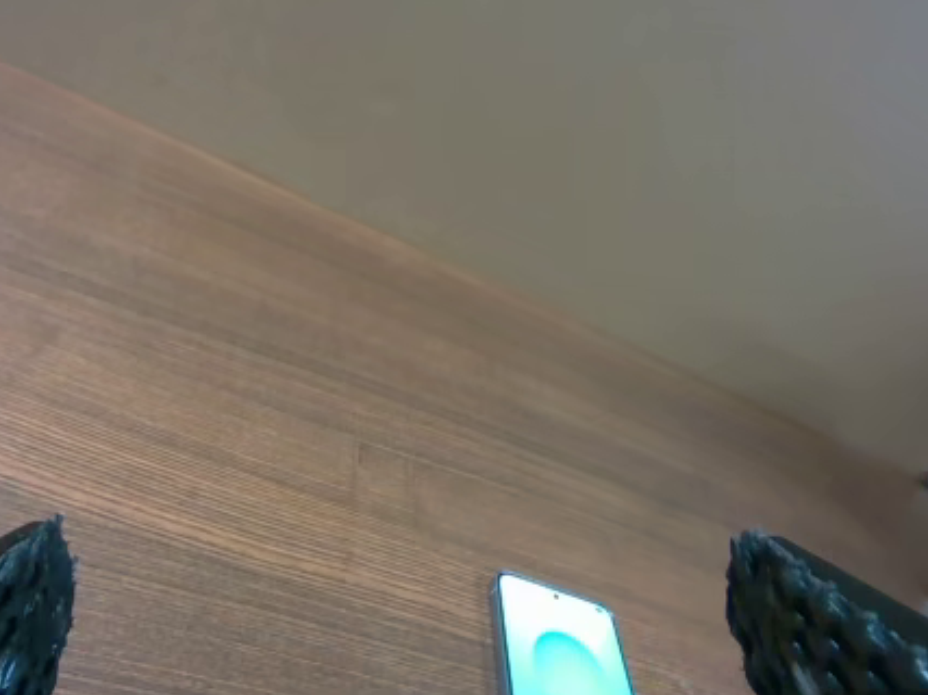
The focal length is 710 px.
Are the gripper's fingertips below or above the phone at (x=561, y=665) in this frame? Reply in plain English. The gripper's fingertips appear above the phone at (x=561, y=665) in the frame.
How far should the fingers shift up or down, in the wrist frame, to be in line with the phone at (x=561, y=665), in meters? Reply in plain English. I'd say 0.210 m down.
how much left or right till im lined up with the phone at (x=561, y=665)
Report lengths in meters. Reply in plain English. 0.066 m right, roughly.
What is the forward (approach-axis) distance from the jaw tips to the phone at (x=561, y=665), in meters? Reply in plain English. 0.145 m in the pointing direction.
